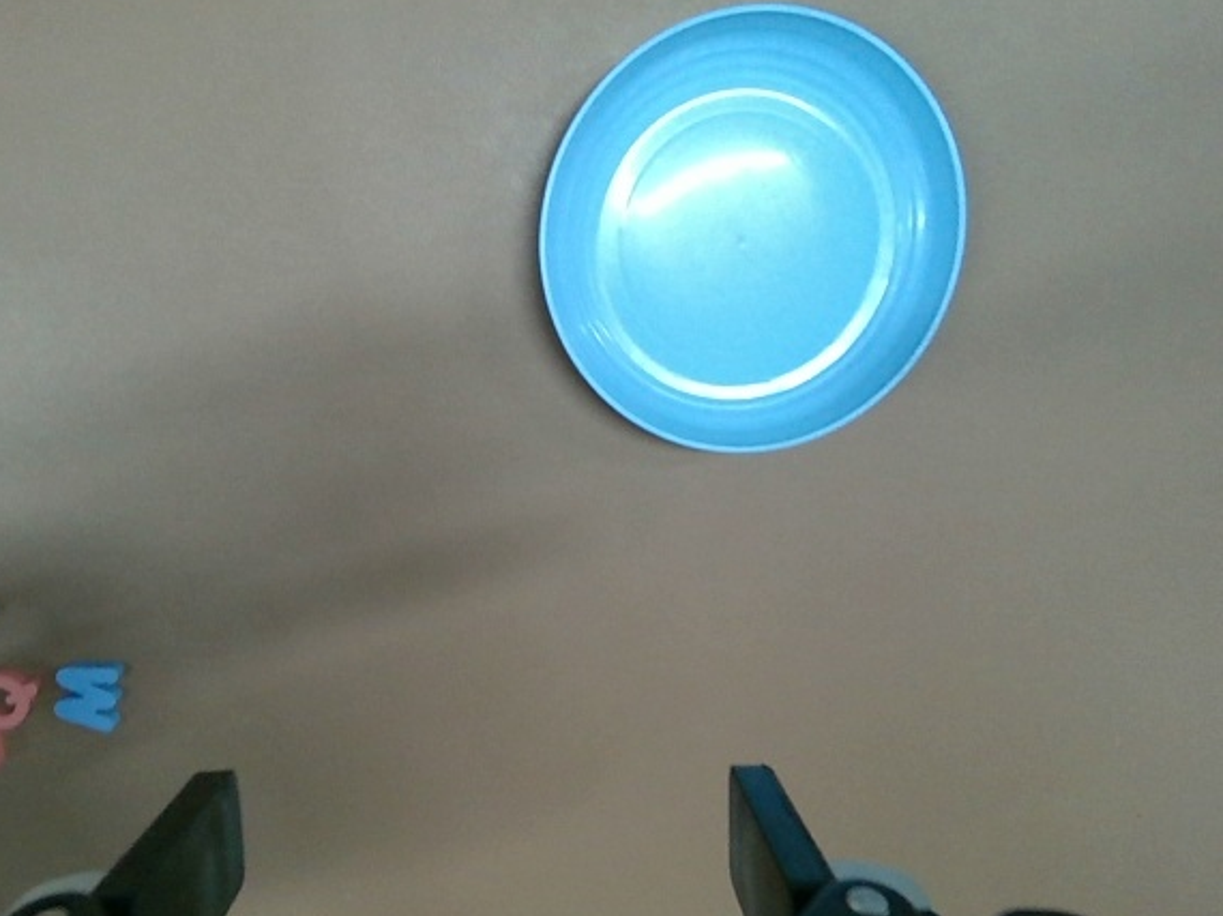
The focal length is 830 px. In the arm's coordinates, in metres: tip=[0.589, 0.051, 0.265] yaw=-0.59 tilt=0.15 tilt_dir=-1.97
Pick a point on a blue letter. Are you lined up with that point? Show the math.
Blue letter: pixel (91, 708)
Spot straight below the gripper: (498, 456)
Gap right in the picture ≈ -0.221 m
Gap up in the picture ≈ -0.132 m
Picture right, in the arm's axes = (cos(yaw), sin(yaw)) = (cos(-0.59), sin(-0.59)) = (0.831, -0.556)
Picture up, in the arm's axes = (-sin(yaw), cos(yaw)) = (0.556, 0.831)
Move = gap right × picture right + gap up × picture up = -0.221 × (0.831, -0.556) + (-0.132) × (0.556, 0.831) = (-0.257, 0.013) m
Goal = tip + move = (0.589, 0.051) + (-0.257, 0.013) = (0.332, 0.064) m
Length of the move = √((-0.257)² + 0.013²) = 0.257 m
Lined up (within 0.02 m)? 0.257 ≥ 0.02, so no
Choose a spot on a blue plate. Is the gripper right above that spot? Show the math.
Blue plate: pixel (754, 211)
Spot straight below the gripper: (498, 456)
Gap right in the picture ≈ 0.124 m
Gap up in the picture ≈ 0.118 m
Picture right, in the arm's axes = (cos(yaw), sin(yaw)) = (cos(-0.59), sin(-0.59)) = (0.831, -0.556)
Picture up, in the arm's axes = (-sin(yaw), cos(yaw)) = (0.556, 0.831)
Move = gap right × picture right + gap up × picture up = 0.124 × (0.831, -0.556) + 0.118 × (0.556, 0.831) = (0.169, 0.029) m
Goal = tip + move = (0.589, 0.051) + (0.169, 0.029) = (0.758, 0.080) m
Length of the move = √(0.169² + 0.029²) = 0.171 m
Lined up (within 0.02 m)? 0.171 ≥ 0.02, so no
